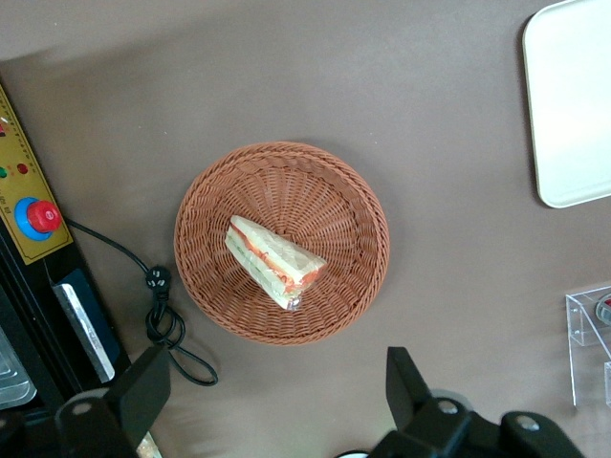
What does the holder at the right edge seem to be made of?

Clear plastic

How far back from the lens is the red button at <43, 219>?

19.0 inches

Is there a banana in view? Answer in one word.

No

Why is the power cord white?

It isn't; the cord is black.

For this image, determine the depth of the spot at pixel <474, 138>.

20.2 inches

